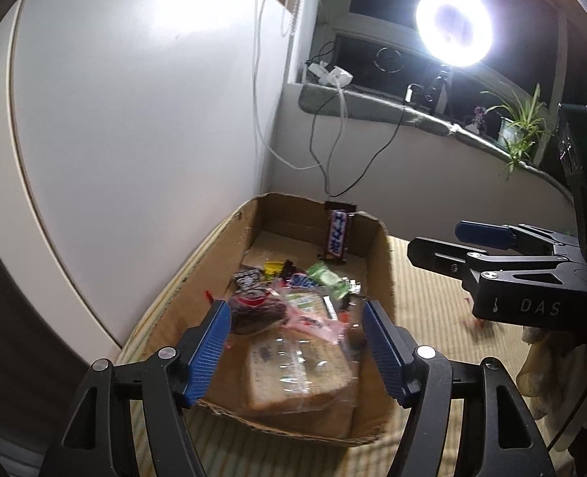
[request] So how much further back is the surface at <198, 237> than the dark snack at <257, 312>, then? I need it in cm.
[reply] 18.1 centimeters
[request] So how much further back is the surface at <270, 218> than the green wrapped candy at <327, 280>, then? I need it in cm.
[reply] 8.6 centimeters
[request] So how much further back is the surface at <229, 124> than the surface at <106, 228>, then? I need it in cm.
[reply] 18.7 centimeters
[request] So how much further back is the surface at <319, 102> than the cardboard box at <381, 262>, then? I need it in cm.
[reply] 29.0 centimeters
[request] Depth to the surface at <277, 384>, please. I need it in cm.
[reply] 15.1 centimeters
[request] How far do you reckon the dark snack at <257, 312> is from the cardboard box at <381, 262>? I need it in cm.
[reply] 15.9 centimeters
